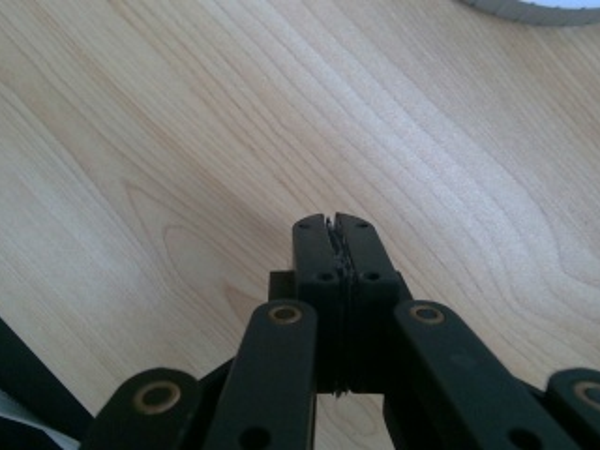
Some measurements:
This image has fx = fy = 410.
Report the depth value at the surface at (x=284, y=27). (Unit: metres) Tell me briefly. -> In camera coordinates, the surface at (x=284, y=27) has a depth of 0.190 metres.
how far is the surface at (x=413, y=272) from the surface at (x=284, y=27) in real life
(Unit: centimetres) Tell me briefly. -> Taking depth into account, the surface at (x=284, y=27) and the surface at (x=413, y=272) are 13.0 centimetres apart.
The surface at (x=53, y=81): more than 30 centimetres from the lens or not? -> No
